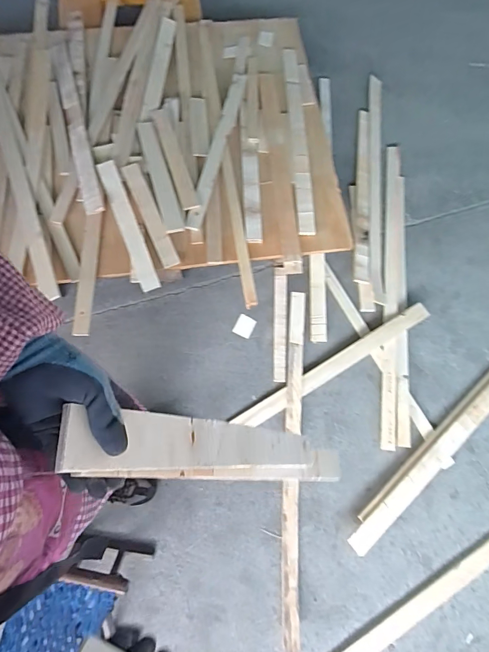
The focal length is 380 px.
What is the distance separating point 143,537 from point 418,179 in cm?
150.7

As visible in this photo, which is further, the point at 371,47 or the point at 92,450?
the point at 371,47

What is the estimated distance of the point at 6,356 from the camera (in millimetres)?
280

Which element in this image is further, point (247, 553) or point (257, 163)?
point (257, 163)

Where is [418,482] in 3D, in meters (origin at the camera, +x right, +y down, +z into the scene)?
(0.493, 0.441, 1.077)

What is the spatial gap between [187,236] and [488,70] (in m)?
1.603

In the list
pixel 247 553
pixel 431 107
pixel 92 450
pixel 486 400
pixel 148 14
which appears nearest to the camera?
pixel 92 450

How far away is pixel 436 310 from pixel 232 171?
0.814 m

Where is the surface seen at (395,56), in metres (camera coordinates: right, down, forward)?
(0.639, -1.138, 1.609)

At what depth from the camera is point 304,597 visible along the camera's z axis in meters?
1.030

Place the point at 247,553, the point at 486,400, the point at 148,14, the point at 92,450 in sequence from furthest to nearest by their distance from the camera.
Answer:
1. the point at 148,14
2. the point at 486,400
3. the point at 247,553
4. the point at 92,450

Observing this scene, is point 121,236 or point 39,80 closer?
point 121,236

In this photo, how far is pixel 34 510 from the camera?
32.9cm

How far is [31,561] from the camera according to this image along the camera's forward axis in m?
0.340

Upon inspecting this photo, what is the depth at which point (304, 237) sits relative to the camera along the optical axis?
116.5cm

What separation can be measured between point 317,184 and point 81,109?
77.0 cm

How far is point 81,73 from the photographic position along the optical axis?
1.230 meters

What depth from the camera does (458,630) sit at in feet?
3.326

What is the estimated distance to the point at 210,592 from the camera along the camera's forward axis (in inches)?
40.88

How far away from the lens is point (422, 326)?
49.63 inches

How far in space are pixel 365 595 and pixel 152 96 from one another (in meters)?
1.578

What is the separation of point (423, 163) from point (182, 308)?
41.69 inches

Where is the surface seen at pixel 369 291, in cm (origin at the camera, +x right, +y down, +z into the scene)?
(41.1, -11.2, 125.4)
